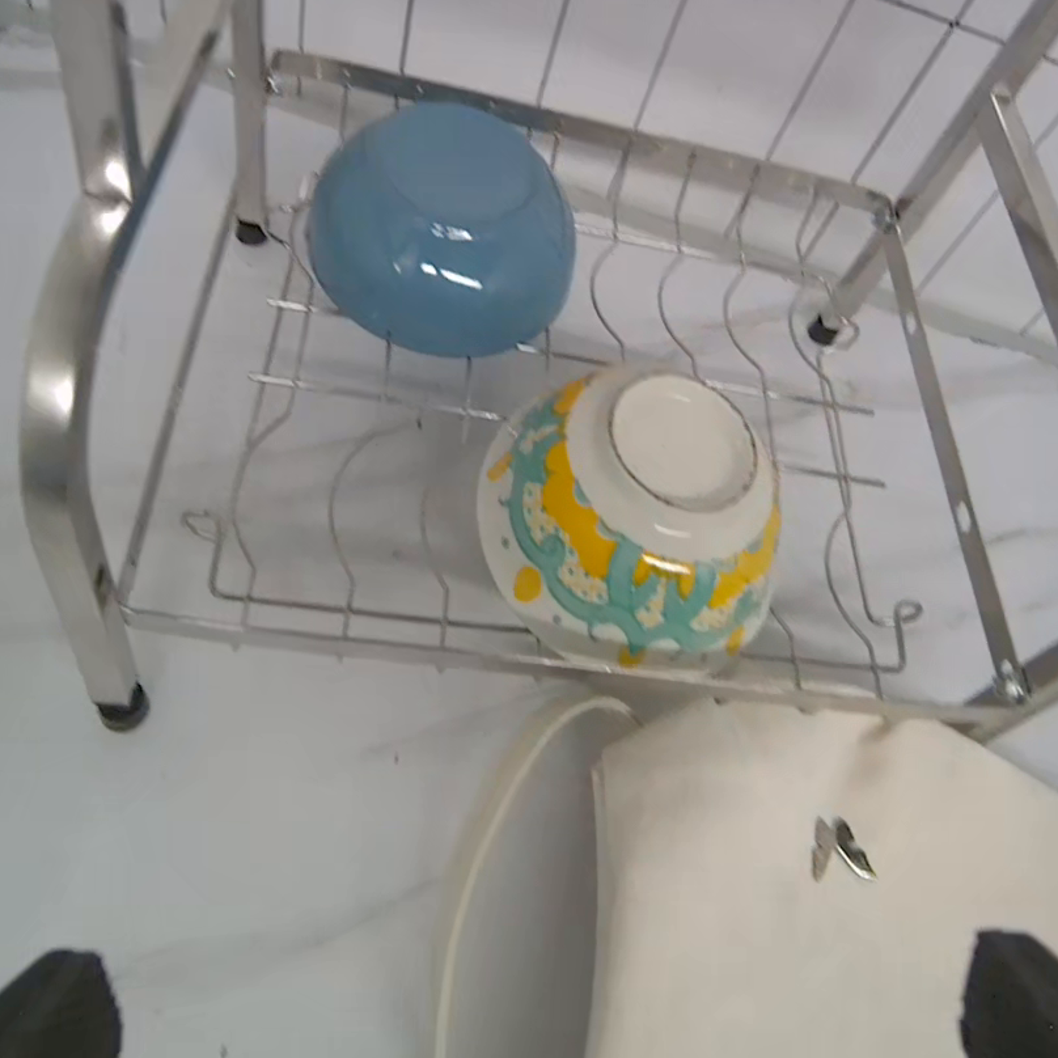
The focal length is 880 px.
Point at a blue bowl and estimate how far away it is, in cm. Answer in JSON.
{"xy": [437, 204], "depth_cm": 32.2}
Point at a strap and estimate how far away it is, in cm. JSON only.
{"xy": [568, 712], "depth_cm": 32.3}
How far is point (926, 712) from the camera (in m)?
0.30
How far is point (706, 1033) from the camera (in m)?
0.27
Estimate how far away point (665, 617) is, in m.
0.28
